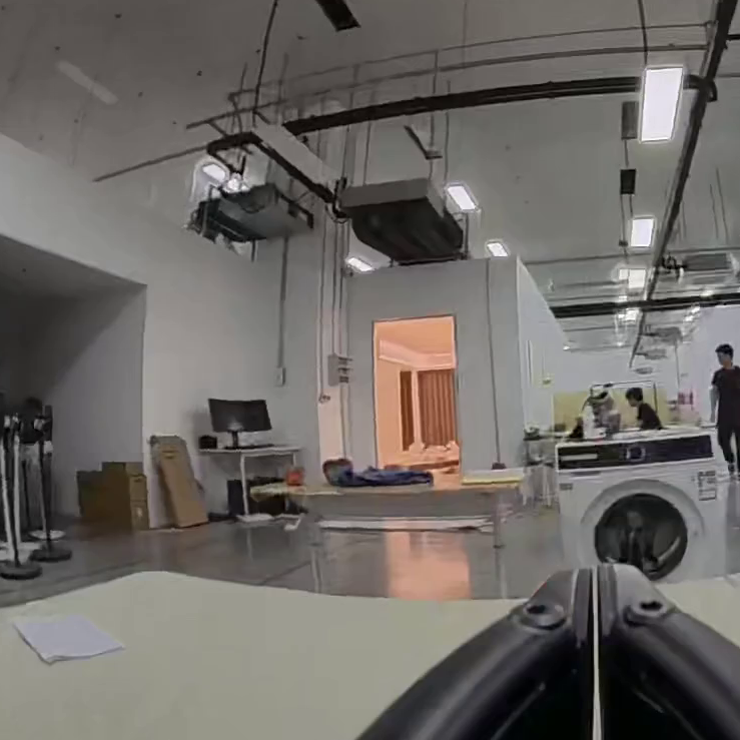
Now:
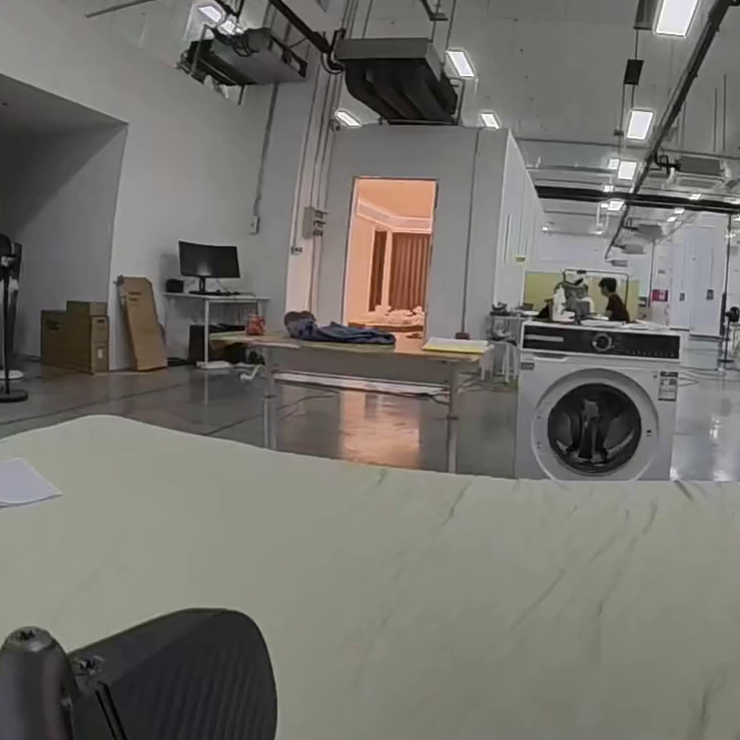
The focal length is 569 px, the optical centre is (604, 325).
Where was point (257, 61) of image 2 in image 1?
[265, 217]
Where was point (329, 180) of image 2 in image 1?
[349, 327]
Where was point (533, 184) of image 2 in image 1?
[548, 306]
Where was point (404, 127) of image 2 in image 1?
[415, 267]
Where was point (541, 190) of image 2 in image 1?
[556, 311]
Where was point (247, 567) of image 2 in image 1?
[328, 700]
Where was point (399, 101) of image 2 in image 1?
[406, 242]
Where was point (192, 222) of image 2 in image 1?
[219, 379]
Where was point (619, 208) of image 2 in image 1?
[636, 317]
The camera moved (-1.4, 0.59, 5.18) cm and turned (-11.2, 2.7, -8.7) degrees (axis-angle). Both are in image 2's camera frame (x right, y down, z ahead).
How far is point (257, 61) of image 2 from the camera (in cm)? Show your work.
Same point in image 1: (265, 217)
Lens distortion: too large to triangulate
Estimated depth ≈ 506.9 cm
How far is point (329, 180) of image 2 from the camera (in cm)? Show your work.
Same point in image 1: (349, 327)
Lens distortion: too large to triangulate
Estimated depth ≈ 666.3 cm
